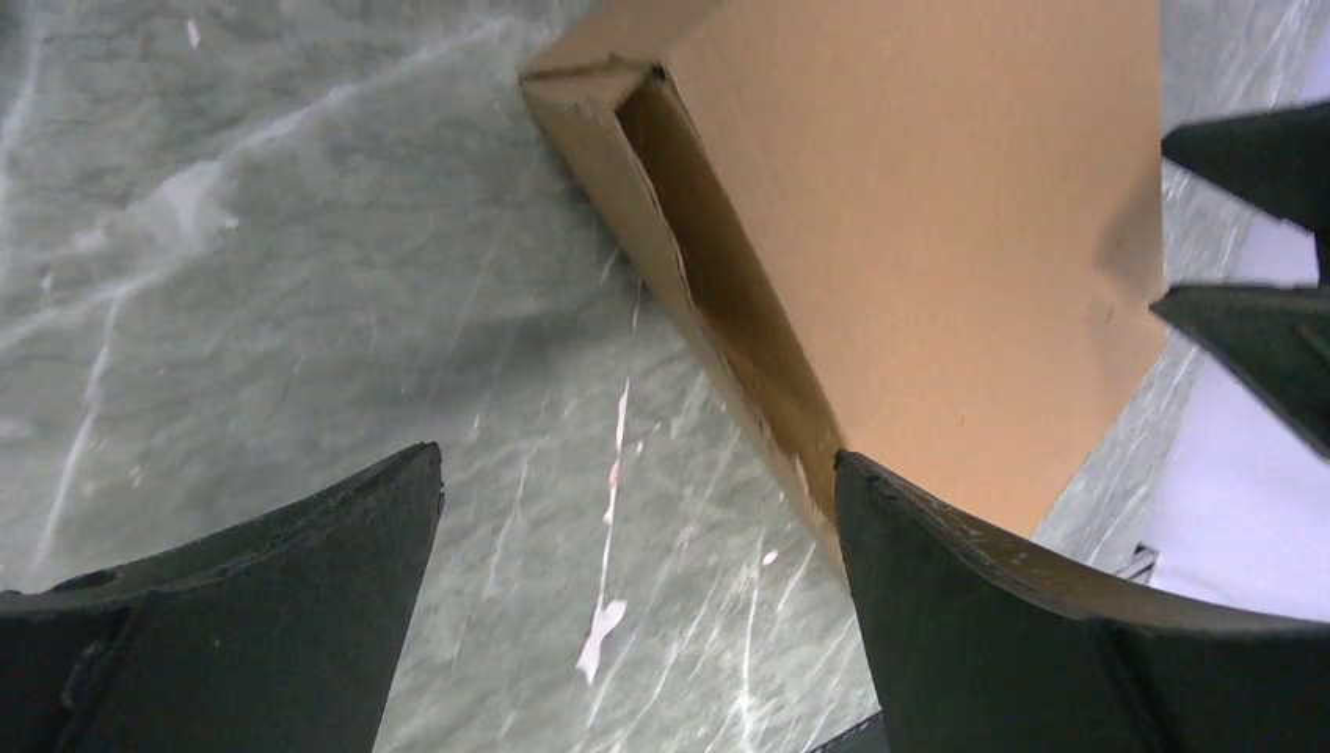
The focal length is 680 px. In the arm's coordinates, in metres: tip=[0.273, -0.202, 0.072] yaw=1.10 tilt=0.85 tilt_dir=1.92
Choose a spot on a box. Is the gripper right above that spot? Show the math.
Box: at (866, 165)
Spot straight below the gripper: (517, 393)
Gap right in the picture ~ 0.061 m
Gap up in the picture ~ 0.063 m
Picture right, in the arm's axes = (cos(yaw), sin(yaw)) = (cos(1.10), sin(1.10)) = (0.454, 0.891)
Picture up, in the arm's axes = (-sin(yaw), cos(yaw)) = (-0.891, 0.454)
Move = gap right * picture right + gap up * picture up = 0.061 * (0.454, 0.891) + 0.063 * (-0.891, 0.454) = (-0.028, 0.083) m
Goal = tip + move = (0.273, -0.202) + (-0.028, 0.083) = (0.245, -0.119) m
Length of the move = sqrt((-0.028)**2 + 0.083**2) = 0.088 m
Lined up (within 0.02 m)? 0.088 >= 0.02, so no
